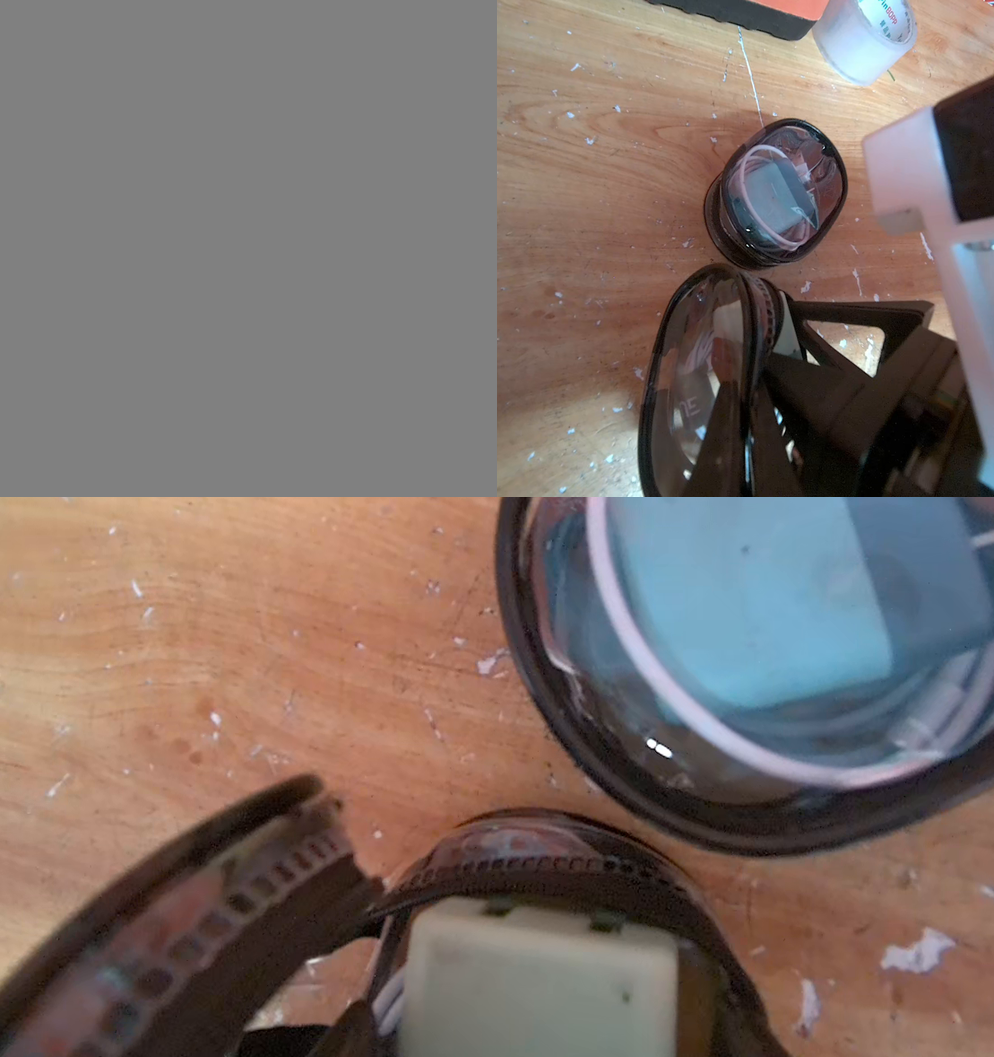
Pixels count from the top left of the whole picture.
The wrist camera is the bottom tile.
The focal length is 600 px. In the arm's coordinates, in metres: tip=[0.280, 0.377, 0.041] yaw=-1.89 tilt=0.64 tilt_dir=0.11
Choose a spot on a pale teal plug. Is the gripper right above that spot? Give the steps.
Pale teal plug: at (535, 1050)
Going straight down, the gripper lands at: (554, 1031)
Gap right in the image ≈ 0.002 m
Gap up in the image ≈ 0.004 m
Image right, in the arm's axes = (cos(yaw), sin(yaw)) = (cos(-1.89), sin(-1.89)) = (-0.314, -0.949)
Image up, in the arm's axes = (-sin(yaw), cos(yaw)) = (0.949, -0.314)
Move = gap right · image right + gap up · image up = 0.002 · (-0.314, -0.949) + 0.004 · (0.949, -0.314) = (0.003, -0.003) m
New position = tip + move = (0.280, 0.377) + (0.003, -0.003) = (0.283, 0.374) m
Distance to move = √(0.003² + (-0.003)²) = 0.004 m
Lined up (within 0.02 m)? 0.004 < 0.02, so yes
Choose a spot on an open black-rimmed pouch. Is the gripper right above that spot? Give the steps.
Open black-rimmed pouch: at (173, 981)
Going straight down, the gripper lands at: (554, 1031)
Gap right in the image ≈ -0.027 m
Gap up in the image ≈ 0.018 m
Image right, in the arm's axes = (cos(yaw), sin(yaw)) = (cos(-1.89), sin(-1.89)) = (-0.314, -0.949)
Image up, in the arm's axes = (-sin(yaw), cos(yaw)) = (0.949, -0.314)
Move = gap right · image right + gap up · image up = -0.027 · (-0.314, -0.949) + 0.018 · (0.949, -0.314) = (0.026, 0.020) m
New position = tip + move = (0.280, 0.377) + (0.026, 0.020) = (0.306, 0.397) m
Distance to move = √(0.026² + 0.020²) = 0.033 m
Lined up (within 0.02 m)? 0.033 ≥ 0.02, so no
